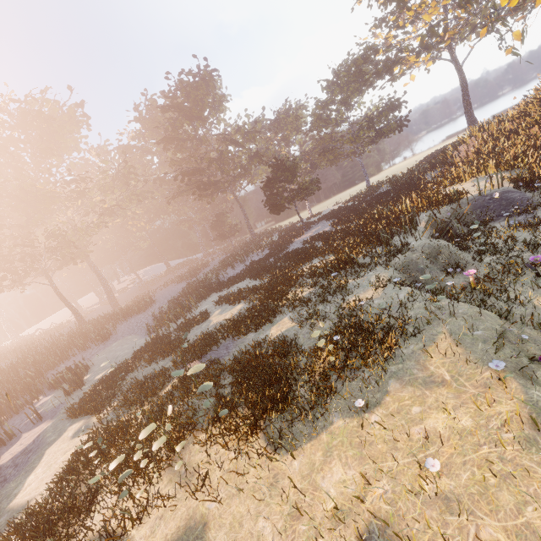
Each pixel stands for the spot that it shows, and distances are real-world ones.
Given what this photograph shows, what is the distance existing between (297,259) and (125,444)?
15.1 m

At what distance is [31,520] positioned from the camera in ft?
24.0

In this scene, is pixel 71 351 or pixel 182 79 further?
pixel 182 79

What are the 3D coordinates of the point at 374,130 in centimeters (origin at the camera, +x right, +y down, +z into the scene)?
(1516, -2032, 3928)

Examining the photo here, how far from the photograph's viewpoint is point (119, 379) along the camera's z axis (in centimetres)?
1506

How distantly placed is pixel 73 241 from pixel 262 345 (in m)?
38.9

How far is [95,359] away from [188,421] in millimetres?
20805

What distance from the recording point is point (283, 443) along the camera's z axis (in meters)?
5.86

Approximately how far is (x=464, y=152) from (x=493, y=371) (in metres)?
26.7

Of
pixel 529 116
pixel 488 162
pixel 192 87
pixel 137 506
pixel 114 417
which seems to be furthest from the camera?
pixel 192 87

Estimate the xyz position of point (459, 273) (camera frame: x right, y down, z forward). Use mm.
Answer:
(7754, 121, 11102)

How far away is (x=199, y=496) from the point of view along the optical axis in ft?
19.7

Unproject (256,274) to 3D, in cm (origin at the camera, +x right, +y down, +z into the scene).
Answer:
(-122, 33, 2361)

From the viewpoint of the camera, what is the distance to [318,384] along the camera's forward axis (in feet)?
22.7

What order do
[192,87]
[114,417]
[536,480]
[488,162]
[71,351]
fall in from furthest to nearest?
1. [192,87]
2. [71,351]
3. [488,162]
4. [114,417]
5. [536,480]

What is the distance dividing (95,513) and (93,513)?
71 mm

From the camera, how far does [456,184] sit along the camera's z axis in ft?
64.0

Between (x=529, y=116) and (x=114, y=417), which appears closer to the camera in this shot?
(x=114, y=417)

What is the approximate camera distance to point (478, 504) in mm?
3842

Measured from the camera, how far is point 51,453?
436 inches

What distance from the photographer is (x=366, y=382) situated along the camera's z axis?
6.66 meters

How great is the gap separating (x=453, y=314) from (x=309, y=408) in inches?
183
